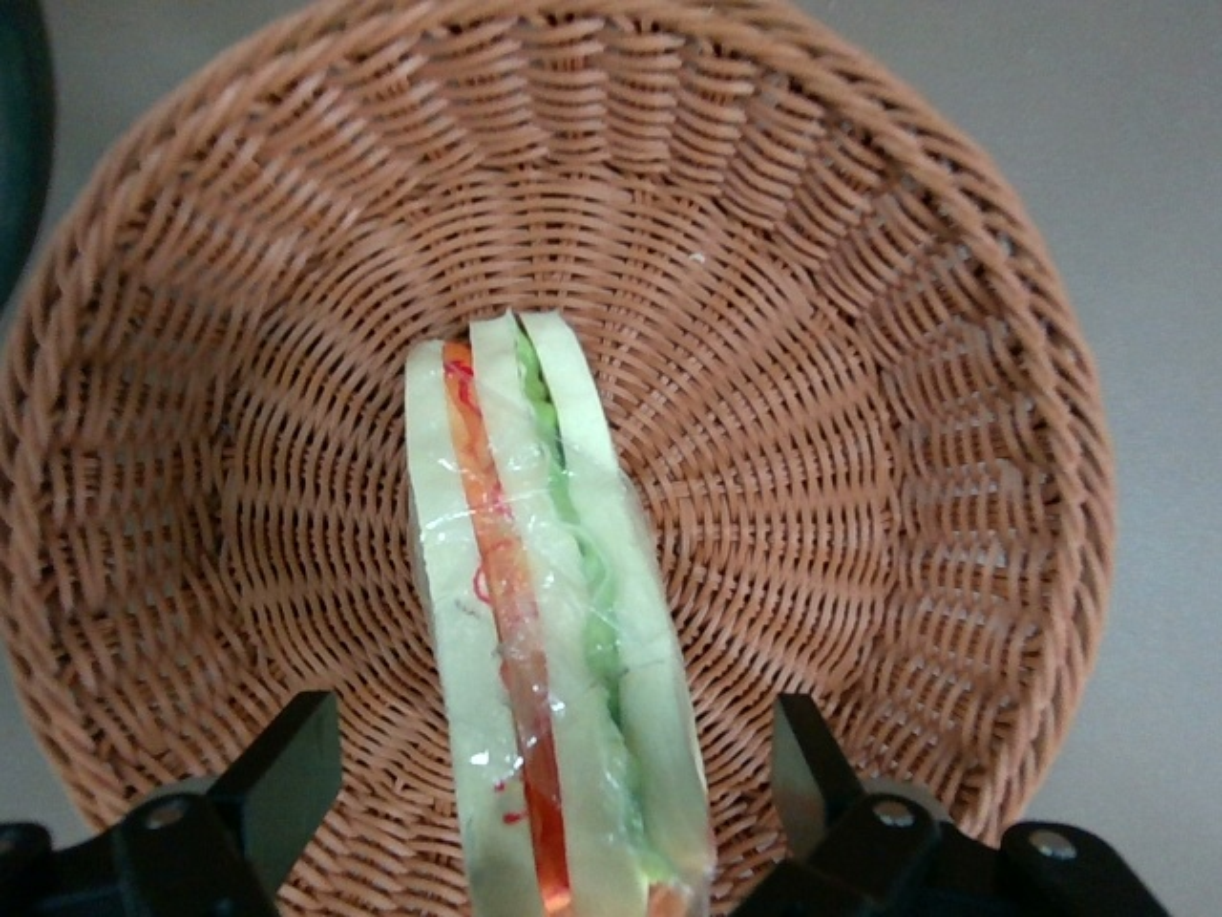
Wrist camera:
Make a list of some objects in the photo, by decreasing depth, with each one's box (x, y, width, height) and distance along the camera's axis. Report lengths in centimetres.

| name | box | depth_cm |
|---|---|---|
| brown wicker basket | [0, 0, 1113, 915] | 22.7 |
| wrapped sandwich | [405, 313, 309, 604] | 13.4 |

